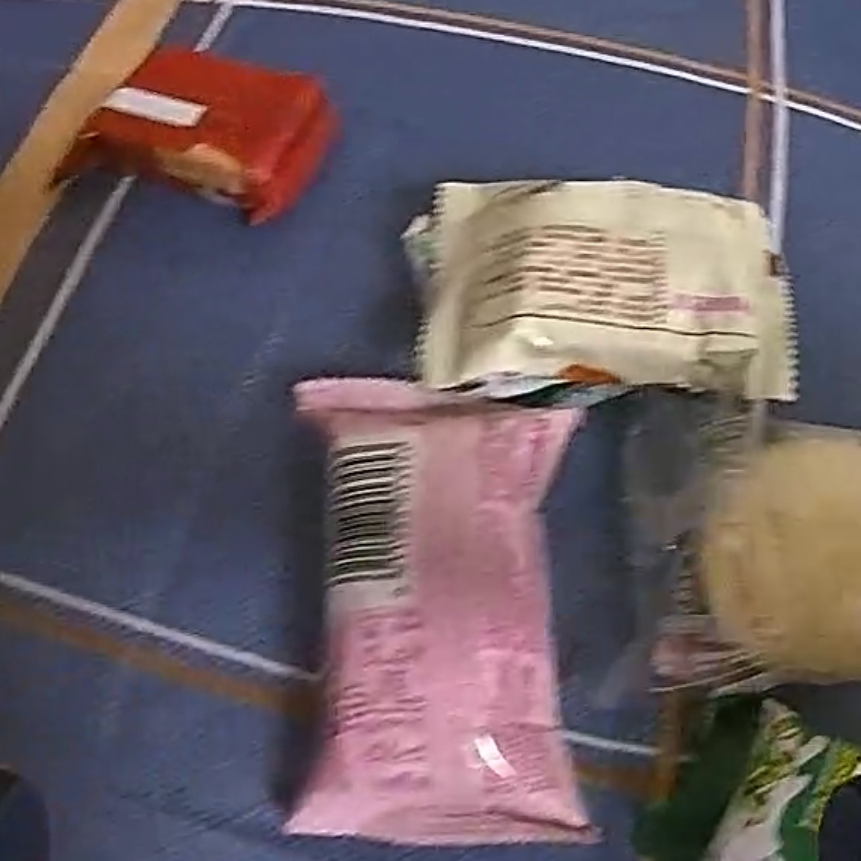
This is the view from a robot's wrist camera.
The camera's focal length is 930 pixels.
Which would survive longer if the image were gradually cropped from the left: the pink packet @ (444,743) or the beige packet @ (586,286)?
A: the pink packet B: the beige packet
=> B: the beige packet
Suppose the frame gets spun around a half turn. Would the pink packet @ (444,743) then be to the right or left of the beige packet @ (586,286)?
A: left B: right
=> B: right
